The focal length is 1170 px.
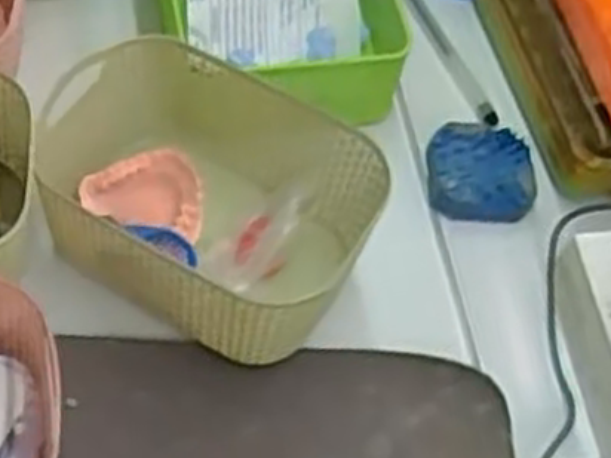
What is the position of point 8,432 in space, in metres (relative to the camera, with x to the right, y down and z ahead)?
(-0.138, 0.095, 0.538)

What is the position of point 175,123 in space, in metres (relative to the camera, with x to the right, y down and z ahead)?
(-0.073, -0.059, 0.648)

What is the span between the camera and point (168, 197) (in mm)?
623

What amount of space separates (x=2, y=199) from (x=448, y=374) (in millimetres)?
250

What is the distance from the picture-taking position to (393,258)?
0.713 metres

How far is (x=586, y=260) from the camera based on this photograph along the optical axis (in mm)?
622

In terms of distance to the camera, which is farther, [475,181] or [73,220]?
[475,181]

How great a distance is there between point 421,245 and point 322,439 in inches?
6.34

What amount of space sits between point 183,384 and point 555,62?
0.284m

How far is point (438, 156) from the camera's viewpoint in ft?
2.220

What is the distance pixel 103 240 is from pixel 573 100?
0.288 metres

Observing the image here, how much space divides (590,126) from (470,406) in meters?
0.178

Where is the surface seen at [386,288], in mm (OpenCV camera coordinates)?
(47, 35, 717)

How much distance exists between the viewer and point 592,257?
24.50 inches

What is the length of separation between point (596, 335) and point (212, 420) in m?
0.196

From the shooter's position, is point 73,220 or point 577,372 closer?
point 73,220

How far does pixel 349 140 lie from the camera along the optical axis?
616 mm

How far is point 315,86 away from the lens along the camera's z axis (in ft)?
2.155

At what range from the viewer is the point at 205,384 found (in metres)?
0.603

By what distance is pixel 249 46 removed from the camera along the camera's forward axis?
692 millimetres
